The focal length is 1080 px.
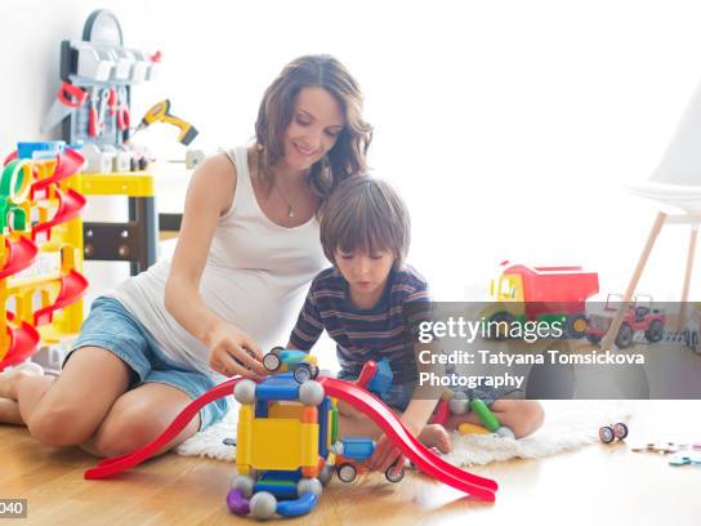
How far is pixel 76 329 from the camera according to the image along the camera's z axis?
2.80 metres

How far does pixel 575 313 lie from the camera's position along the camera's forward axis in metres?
3.10

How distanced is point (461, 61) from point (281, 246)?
1643 millimetres

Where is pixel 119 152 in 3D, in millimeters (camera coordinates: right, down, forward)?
(-649, -309, 3019)

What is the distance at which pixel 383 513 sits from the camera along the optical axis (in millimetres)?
1643

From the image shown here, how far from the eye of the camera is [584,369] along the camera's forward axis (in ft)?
8.99

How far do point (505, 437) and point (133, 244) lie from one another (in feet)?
4.27

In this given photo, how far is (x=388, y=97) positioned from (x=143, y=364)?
1749 mm

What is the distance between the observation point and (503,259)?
139 inches

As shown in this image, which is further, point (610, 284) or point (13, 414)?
point (610, 284)

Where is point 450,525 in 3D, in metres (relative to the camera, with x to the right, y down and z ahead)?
(0.15, 0.39, 1.59)

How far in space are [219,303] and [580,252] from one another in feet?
6.02

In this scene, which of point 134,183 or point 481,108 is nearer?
point 134,183

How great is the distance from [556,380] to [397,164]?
1.18 metres

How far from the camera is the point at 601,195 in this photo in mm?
3526

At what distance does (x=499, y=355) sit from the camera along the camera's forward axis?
2998mm

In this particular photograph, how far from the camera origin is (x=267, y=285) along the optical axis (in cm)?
202

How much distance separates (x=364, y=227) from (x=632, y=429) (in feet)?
2.44

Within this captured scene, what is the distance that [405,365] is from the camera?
1967 millimetres

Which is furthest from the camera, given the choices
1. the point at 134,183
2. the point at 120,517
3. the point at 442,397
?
the point at 134,183

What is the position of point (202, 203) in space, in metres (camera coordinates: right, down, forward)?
(-0.26, -0.11, 1.93)

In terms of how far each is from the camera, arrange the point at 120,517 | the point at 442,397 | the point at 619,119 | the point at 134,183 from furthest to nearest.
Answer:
the point at 619,119 > the point at 134,183 > the point at 442,397 > the point at 120,517

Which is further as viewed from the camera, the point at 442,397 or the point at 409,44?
the point at 409,44
